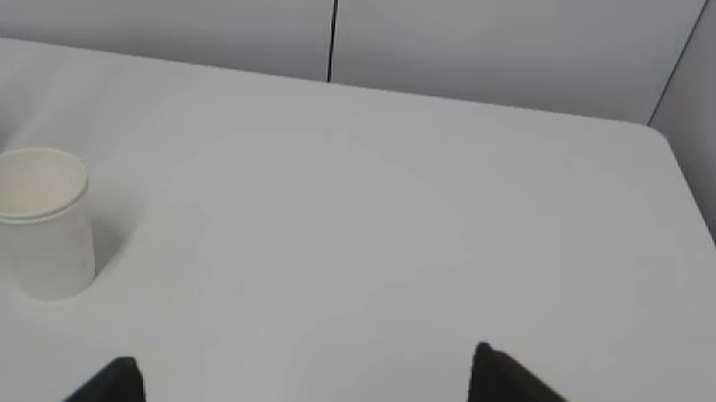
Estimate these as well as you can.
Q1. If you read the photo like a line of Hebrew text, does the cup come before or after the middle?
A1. After

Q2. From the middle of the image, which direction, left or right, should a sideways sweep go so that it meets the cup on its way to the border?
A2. Left

